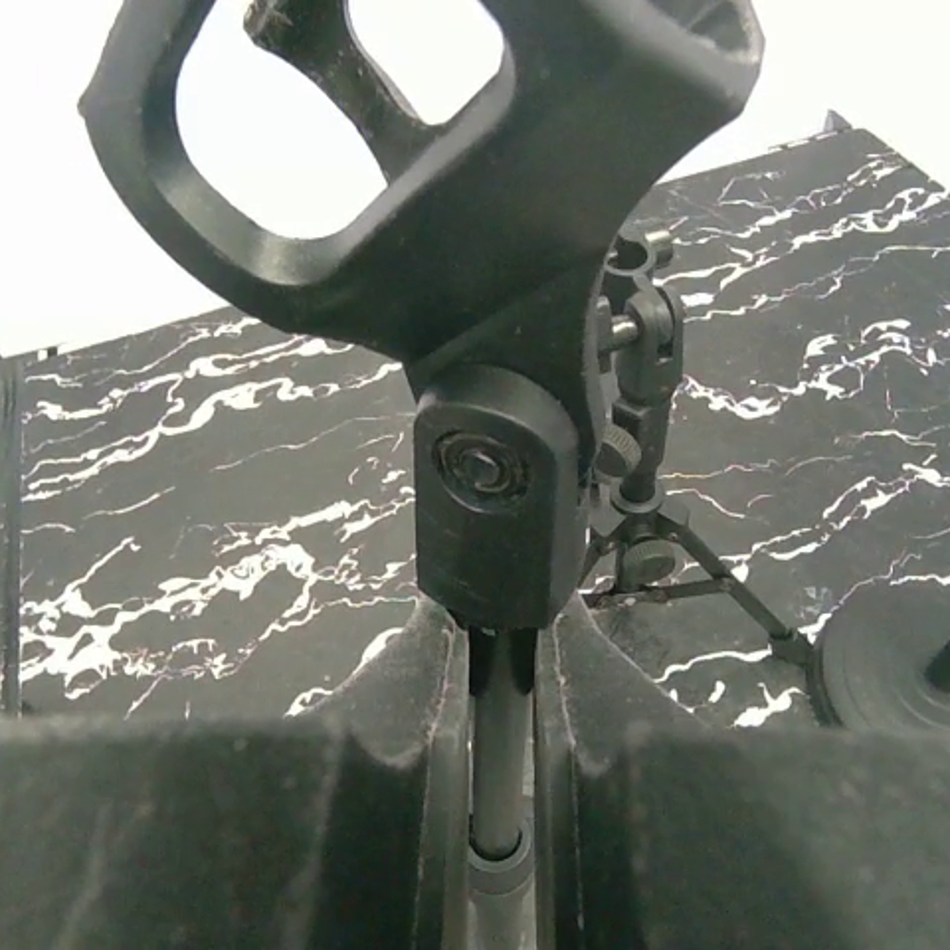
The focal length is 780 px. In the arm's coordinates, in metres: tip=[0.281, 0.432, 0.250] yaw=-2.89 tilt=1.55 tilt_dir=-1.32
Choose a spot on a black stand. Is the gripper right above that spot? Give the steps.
Black stand: pixel (907, 677)
Going straight down, the gripper lands at: (541, 875)
Offset right in the picture ≈ 0.169 m
Offset up in the picture ≈ 0.076 m
Picture right, in the arm's axes = (cos(yaw), sin(yaw)) = (cos(-2.89), sin(-2.89)) = (-0.969, -0.249)
Picture up, in the arm's axes = (-sin(yaw), cos(yaw)) = (0.249, -0.969)
Move = offset right * picture right + offset up * picture up = 0.169 * (-0.969, -0.249) + 0.076 * (0.249, -0.969) = (-0.145, -0.116) m
Goal = tip + move = (0.281, 0.432) + (-0.145, -0.116) = (0.136, 0.316) m
Length of the move = sqrt((-0.145)^2 + (-0.116)^2) = 0.186 m
Lined up (within 0.02 m)? 0.186 >= 0.02, so no
